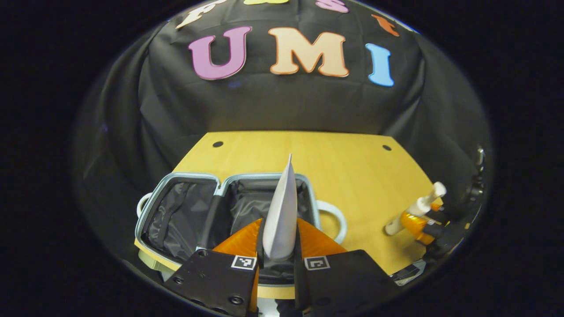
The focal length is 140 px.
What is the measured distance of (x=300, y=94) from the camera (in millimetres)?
549

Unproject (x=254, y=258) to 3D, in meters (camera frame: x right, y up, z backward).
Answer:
(-0.016, -0.066, -0.065)

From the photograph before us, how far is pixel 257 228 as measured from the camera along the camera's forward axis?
11.1 centimetres

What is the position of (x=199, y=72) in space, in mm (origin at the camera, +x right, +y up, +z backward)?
(-369, 455, -430)

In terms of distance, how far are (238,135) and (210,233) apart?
0.559 metres

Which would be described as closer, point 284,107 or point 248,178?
point 248,178

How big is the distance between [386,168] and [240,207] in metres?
0.552

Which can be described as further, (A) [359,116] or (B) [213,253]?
(A) [359,116]

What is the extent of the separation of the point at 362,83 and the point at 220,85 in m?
0.651

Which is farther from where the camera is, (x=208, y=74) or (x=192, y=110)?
(x=192, y=110)

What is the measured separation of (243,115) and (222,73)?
0.846 ft

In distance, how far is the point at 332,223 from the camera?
302mm

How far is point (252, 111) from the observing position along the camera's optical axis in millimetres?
611

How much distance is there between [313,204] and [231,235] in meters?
0.208

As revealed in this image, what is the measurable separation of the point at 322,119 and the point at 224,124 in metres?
0.495

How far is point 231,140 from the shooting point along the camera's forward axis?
64.2 cm

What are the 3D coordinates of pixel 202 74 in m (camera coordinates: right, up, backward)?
(-0.353, 0.441, -0.441)

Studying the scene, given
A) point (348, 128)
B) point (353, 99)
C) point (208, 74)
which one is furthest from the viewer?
point (348, 128)

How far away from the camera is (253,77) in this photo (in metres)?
0.484

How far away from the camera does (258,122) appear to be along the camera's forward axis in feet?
2.156

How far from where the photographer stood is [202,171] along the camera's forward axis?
465 mm

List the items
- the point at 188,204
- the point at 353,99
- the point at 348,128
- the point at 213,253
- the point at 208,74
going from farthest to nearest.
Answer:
the point at 348,128, the point at 353,99, the point at 208,74, the point at 188,204, the point at 213,253

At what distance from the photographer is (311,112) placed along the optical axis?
2.020 ft
